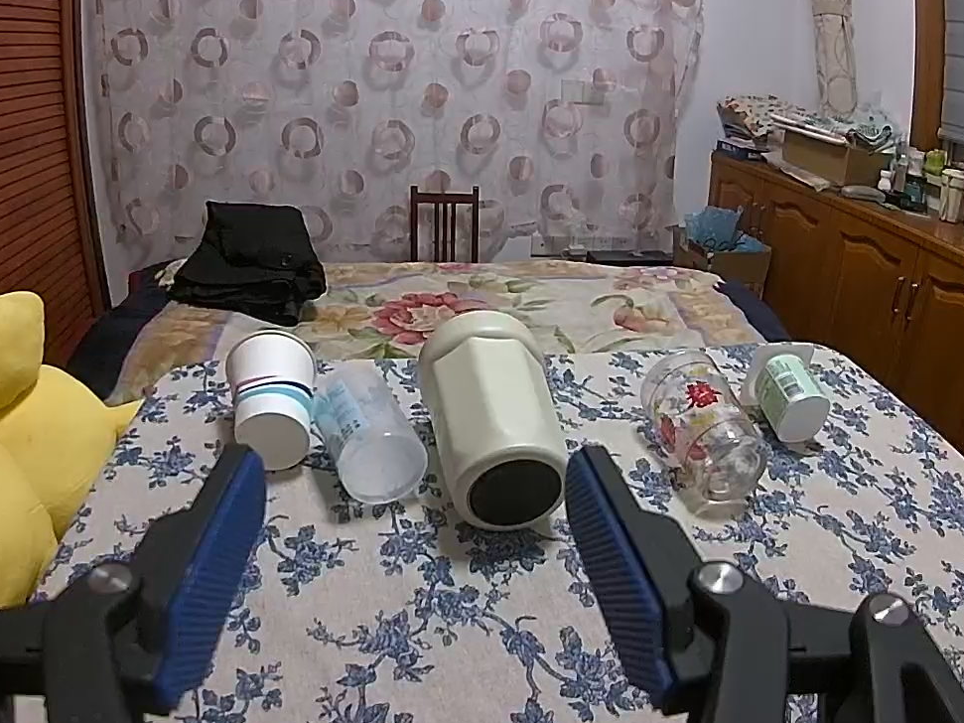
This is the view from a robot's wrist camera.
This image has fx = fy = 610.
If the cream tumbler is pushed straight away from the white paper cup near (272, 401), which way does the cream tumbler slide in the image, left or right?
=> right
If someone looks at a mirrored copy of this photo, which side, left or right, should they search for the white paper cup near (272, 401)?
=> right
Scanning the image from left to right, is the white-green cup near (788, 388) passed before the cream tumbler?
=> no
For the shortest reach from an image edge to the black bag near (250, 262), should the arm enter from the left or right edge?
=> left
